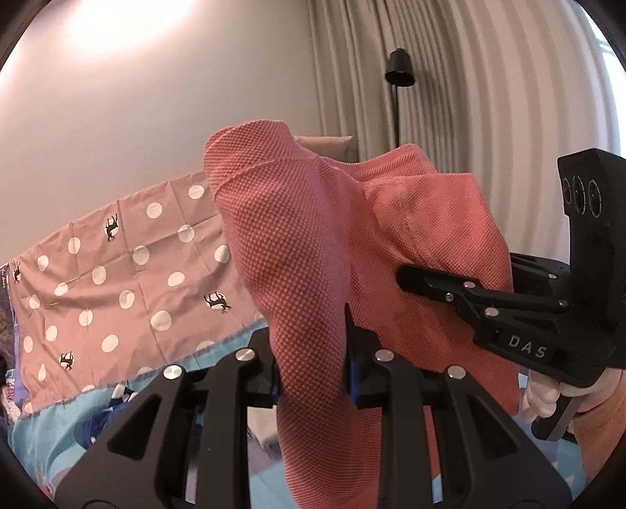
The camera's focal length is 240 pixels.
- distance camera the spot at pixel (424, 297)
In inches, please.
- 5.5 in
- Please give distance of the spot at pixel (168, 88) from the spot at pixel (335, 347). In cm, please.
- 125.5 cm
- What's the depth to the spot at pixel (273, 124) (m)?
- 0.103 m
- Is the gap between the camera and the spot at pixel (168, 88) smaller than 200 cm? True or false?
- true
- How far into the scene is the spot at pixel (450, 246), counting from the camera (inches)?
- 5.2 in
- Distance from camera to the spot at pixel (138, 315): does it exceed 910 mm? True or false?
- false
